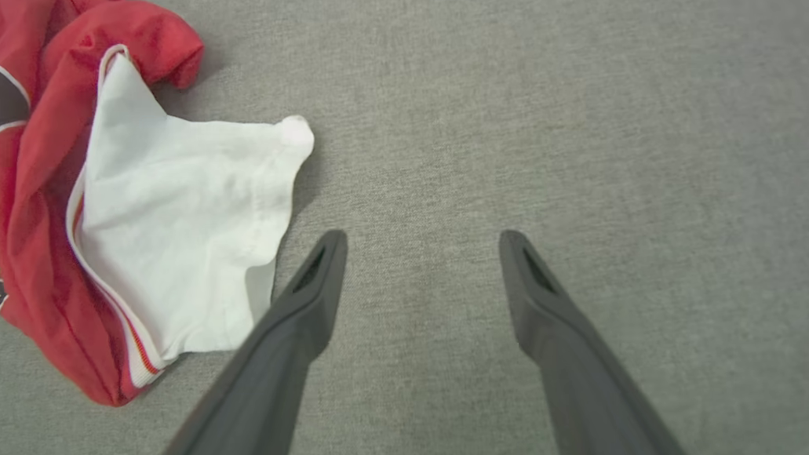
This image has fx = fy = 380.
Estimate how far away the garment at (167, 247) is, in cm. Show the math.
Physical span ~ 12.2 cm
Endpoints: (131, 378), (202, 122)
Span in pixels = sqrt((202 - 131)**2 + (378 - 122)**2) = 266 px
Depth = focal length * physical span / span in pixels = 380 * 12.2 / 266 = 17.4 cm
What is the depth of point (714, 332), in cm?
14.3
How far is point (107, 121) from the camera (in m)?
0.169
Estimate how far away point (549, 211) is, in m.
0.164
